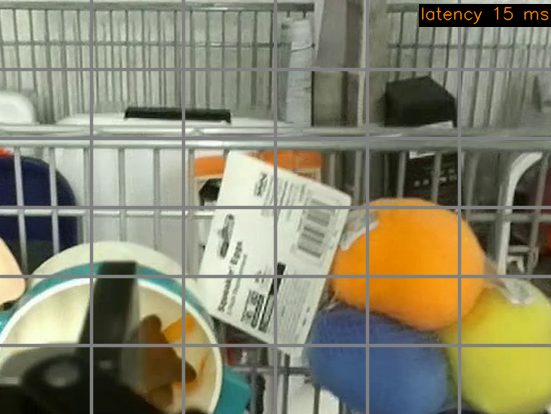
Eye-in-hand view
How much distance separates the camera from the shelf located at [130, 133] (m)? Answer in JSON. {"answer_m": 0.490}
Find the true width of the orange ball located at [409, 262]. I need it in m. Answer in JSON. {"answer_m": 0.081}
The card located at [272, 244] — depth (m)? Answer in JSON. {"answer_m": 0.467}
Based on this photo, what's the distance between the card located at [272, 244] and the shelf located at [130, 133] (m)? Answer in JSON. {"answer_m": 0.107}
